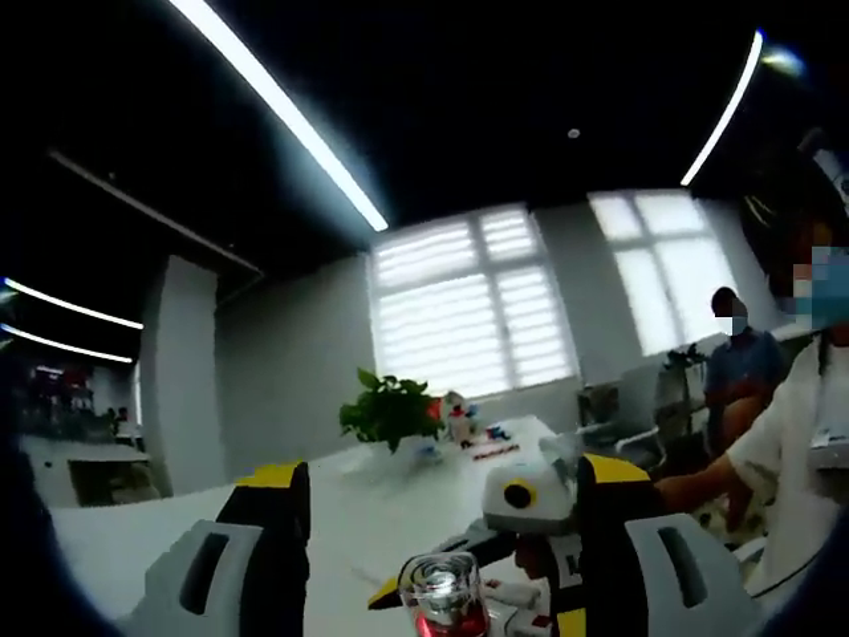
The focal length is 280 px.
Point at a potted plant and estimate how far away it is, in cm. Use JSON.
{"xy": [390, 412], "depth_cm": 89.4}
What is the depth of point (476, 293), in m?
2.47
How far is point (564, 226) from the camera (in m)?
2.36
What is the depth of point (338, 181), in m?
1.70
